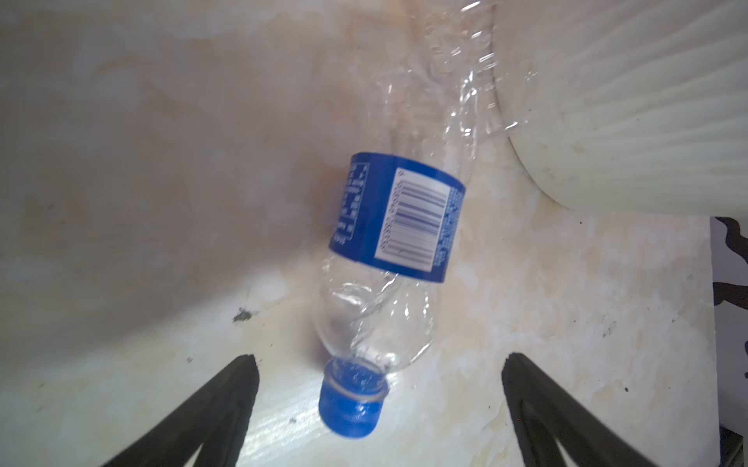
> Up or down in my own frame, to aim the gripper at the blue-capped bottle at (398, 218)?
up
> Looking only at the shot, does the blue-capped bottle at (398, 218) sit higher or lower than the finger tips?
higher
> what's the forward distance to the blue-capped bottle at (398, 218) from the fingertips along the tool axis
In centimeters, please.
3.0 centimeters
